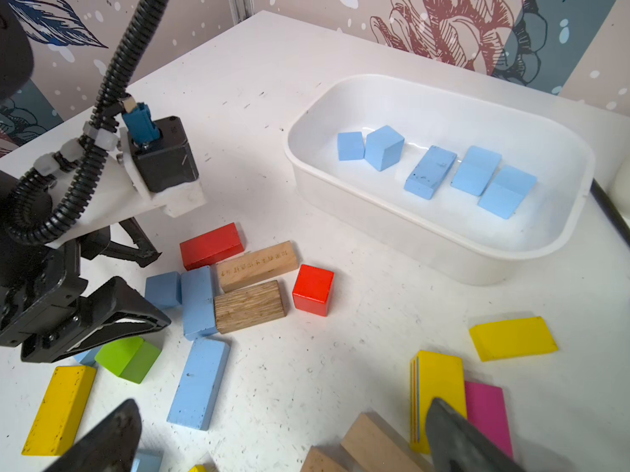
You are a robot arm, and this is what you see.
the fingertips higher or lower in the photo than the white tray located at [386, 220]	lower
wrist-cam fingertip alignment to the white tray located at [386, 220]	86 millimeters to the right, then 0 millimeters up
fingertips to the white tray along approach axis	167 millimeters
